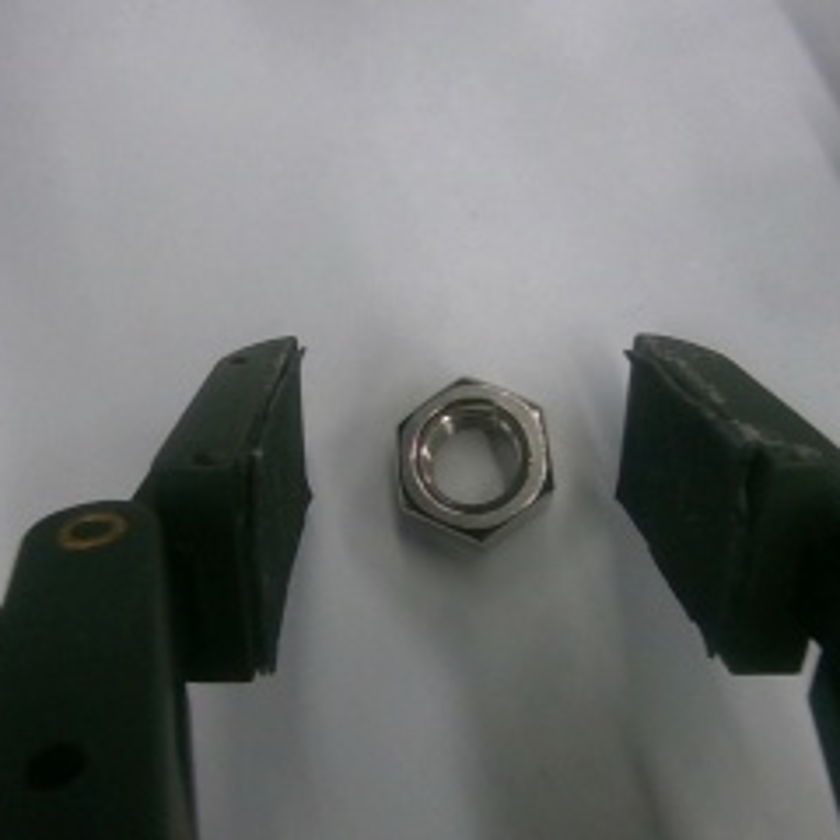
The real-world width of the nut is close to 0.8 inches.
